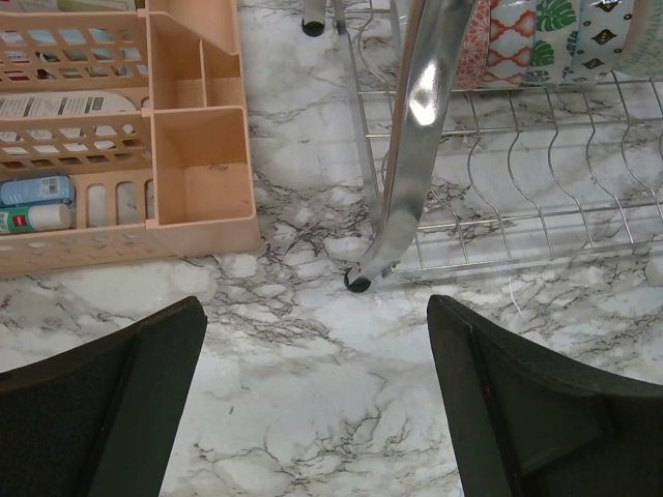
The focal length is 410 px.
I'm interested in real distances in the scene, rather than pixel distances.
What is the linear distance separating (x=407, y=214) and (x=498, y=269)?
209 mm

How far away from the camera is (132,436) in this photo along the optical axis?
0.095 m

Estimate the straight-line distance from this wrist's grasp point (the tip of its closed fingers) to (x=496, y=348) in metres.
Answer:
0.072

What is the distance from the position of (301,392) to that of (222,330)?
3.24 inches

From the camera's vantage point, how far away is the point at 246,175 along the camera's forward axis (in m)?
0.357

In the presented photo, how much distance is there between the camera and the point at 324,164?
0.375 meters

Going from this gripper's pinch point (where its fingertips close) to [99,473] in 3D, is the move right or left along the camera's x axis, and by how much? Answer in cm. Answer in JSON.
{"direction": "left", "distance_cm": 4.1}

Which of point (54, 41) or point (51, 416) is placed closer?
point (51, 416)

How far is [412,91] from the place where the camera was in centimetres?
15.1

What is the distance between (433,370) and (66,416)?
31.2 cm

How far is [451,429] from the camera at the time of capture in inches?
4.88

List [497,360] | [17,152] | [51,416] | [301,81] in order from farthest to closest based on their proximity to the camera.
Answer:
[301,81] > [17,152] > [497,360] > [51,416]

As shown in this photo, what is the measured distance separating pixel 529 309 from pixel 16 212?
0.435 meters

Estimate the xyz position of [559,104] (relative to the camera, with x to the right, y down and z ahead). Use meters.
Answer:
(0.236, -0.158, 0.423)

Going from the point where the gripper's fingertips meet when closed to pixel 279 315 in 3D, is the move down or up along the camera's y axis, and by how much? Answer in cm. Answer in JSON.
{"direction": "down", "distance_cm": 3.3}

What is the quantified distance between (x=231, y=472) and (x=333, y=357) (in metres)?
0.116

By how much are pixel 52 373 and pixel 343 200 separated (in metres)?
0.307

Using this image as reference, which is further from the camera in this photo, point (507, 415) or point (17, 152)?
point (17, 152)

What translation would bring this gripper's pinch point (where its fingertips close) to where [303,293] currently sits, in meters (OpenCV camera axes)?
(-0.020, 0.015, 0.197)

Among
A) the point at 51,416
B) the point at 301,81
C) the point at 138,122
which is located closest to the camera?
the point at 51,416

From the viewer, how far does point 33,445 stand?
6.4 centimetres

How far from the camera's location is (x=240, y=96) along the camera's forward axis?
0.365m

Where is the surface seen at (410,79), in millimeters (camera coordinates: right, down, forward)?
(28, -64, 148)

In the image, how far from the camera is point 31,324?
31.5 centimetres

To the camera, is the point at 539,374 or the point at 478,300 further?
the point at 478,300

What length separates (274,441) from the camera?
0.318m

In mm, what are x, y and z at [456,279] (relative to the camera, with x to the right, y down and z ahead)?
(109, 23, 367)
